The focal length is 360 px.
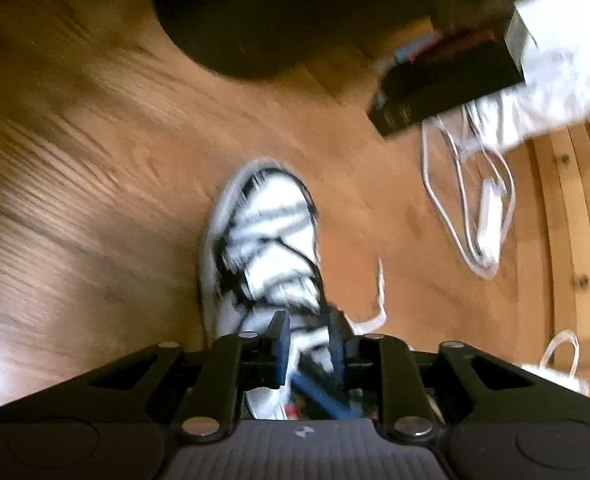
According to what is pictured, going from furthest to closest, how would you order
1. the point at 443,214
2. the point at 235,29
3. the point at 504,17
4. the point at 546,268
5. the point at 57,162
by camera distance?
1. the point at 546,268
2. the point at 443,214
3. the point at 504,17
4. the point at 235,29
5. the point at 57,162

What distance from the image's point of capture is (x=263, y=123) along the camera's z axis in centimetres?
36.0

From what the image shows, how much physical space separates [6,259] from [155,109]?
0.173 m

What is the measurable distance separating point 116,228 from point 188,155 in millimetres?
91

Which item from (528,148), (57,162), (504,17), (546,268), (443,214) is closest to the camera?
(57,162)

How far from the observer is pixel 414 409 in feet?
0.214

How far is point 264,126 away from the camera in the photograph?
36.1 cm

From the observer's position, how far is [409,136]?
57.7 centimetres

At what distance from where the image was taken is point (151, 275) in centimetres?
25.7

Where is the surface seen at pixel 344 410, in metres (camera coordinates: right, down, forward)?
(0.025, 0.089, 0.174)

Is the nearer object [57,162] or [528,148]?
[57,162]

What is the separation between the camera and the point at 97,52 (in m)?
0.245

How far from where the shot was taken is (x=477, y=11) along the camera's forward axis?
0.191 m

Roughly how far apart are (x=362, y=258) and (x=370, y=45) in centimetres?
34.7

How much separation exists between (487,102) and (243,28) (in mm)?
771

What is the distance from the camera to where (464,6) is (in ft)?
0.609

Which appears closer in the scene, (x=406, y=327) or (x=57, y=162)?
(x=57, y=162)

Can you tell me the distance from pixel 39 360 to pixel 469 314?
2.174 feet

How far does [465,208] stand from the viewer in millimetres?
678

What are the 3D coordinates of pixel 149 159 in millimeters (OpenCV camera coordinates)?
(-117, -64, 270)

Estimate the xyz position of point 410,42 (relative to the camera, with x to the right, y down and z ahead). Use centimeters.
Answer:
(18.2, -31.3, 49.5)

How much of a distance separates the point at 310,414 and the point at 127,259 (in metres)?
0.166
